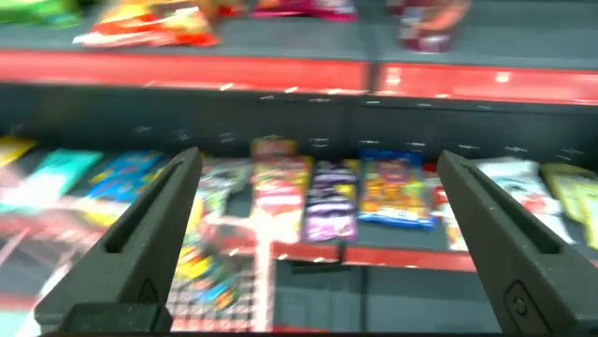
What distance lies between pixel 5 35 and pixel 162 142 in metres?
0.448

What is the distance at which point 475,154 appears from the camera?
83.1cm

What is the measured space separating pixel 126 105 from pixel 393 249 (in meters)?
0.778

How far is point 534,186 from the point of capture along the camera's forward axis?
0.723m

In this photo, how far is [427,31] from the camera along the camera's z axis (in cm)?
37.2

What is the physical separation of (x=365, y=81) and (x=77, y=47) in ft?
1.360

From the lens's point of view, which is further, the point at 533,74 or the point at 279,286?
the point at 279,286

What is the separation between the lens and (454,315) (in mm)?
954

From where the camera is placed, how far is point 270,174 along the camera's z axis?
2.548 ft

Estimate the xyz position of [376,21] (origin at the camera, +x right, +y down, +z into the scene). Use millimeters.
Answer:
(123, -245, 486)

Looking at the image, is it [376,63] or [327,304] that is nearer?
[376,63]

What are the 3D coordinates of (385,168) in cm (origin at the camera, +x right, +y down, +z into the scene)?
(22.0, -1.1, 77.6)

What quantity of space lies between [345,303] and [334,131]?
561 mm

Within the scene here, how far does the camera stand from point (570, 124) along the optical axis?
0.758m

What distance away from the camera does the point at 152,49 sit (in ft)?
1.341

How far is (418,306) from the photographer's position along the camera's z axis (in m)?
0.971

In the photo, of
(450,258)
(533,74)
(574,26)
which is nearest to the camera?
(533,74)

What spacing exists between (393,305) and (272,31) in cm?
89.3

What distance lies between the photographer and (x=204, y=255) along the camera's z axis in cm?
38.2

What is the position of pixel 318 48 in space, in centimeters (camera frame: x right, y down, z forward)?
(2.4, -16.2, 39.3)

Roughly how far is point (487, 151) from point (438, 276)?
1.488 ft

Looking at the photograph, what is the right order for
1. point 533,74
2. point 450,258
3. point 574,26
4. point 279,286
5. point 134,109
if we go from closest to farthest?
1. point 533,74
2. point 574,26
3. point 450,258
4. point 134,109
5. point 279,286
